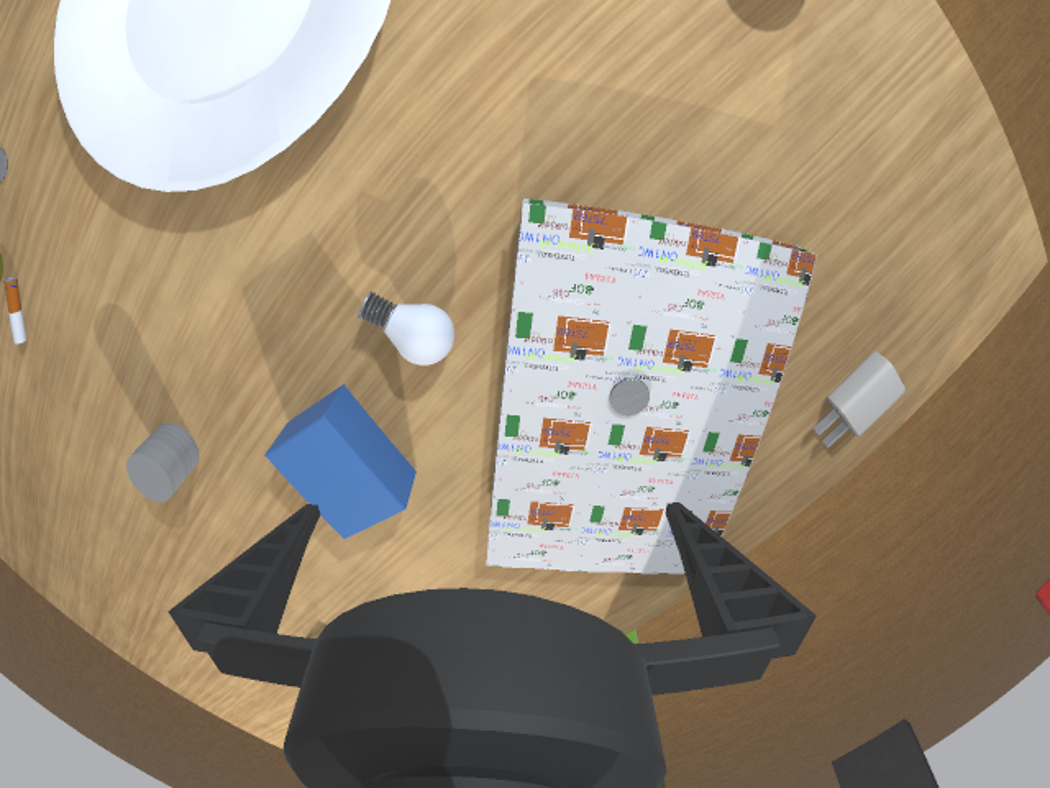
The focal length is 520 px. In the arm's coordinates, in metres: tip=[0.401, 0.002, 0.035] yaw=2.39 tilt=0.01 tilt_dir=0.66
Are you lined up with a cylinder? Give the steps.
Cylinder: at (163, 462)
Where the gripper would land: (500, 363)
Offset right in the image ≈ -0.193 m
Offset up in the image ≈ -0.041 m
Image right, in the arm's axes = (cos(yaw), sin(yaw)) = (cos(2.39), sin(2.39)) = (-0.731, 0.683)
Image up, in the arm's axes = (-sin(yaw), cos(yaw)) = (-0.683, -0.731)
Move = offset right × image right + offset up × image up = -0.193 × (-0.731, 0.683) + (-0.041) × (-0.683, -0.731) = (0.169, -0.102) m
Goal = tip + move = (0.401, 0.002) + (0.169, -0.102) = (0.570, -0.100) m
Length of the move = √(0.169² + (-0.102)²) = 0.197 m
Lined up (within 0.02 m)? 0.197 ≥ 0.02, so no
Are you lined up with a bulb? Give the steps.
Bulb: at (412, 327)
Where the gripper would land: (500, 363)
Offset right in the image ≈ -0.037 m
Offset up in the image ≈ 0.029 m
Image right, in the arm's axes = (cos(yaw), sin(yaw)) = (cos(2.39), sin(2.39)) = (-0.731, 0.683)
Image up, in the arm's axes = (-sin(yaw), cos(yaw)) = (-0.683, -0.731)
Move = offset right × image right + offset up × image up = -0.037 × (-0.731, 0.683) + 0.029 × (-0.683, -0.731) = (0.007, -0.046) m
Goal = tip + move = (0.401, 0.002) + (0.007, -0.046) = (0.408, -0.044) m
Length of the move = √(0.007² + (-0.046)²) = 0.047 m
Lined up (within 0.02 m)? 0.047 ≥ 0.02, so no
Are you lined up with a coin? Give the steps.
Coin: at (629, 396)
Where the gripper would land: (500, 363)
Offset right in the image ≈ 0.059 m
Offset up in the image ≈ -0.006 m
Image right, in the arm's axes = (cos(yaw), sin(yaw)) = (cos(2.39), sin(2.39)) = (-0.731, 0.683)
Image up, in the arm's axes = (-sin(yaw), cos(yaw)) = (-0.683, -0.731)
Move = offset right × image right + offset up × image up = 0.059 × (-0.731, 0.683) + (-0.006) × (-0.683, -0.731) = (-0.039, 0.045) m
Goal = tip + move = (0.401, 0.002) + (-0.039, 0.045) = (0.362, 0.047) m
Length of the move = √((-0.039)² + 0.045²) = 0.060 m
Lined up (within 0.02 m)? 0.060 ≥ 0.02, so no
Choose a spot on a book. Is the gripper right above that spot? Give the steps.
Book: at (657, 334)
Where the gripper would land: (500, 363)
Offset right in the image ≈ 0.070 m
Offset up in the image ≈ 0.023 m
Image right, in the arm's axes = (cos(yaw), sin(yaw)) = (cos(2.39), sin(2.39)) = (-0.731, 0.683)
Image up, in the arm's axes = (-sin(yaw), cos(yaw)) = (-0.683, -0.731)
Move = offset right × image right + offset up × image up = 0.070 × (-0.731, 0.683) + 0.023 × (-0.683, -0.731) = (-0.067, 0.031) m
Goal = tip + move = (0.401, 0.002) + (-0.067, 0.031) = (0.334, 0.033) m
Length of the move = √((-0.067)² + 0.031²) = 0.074 m
Lined up (within 0.02 m)? 0.074 ≥ 0.02, so no
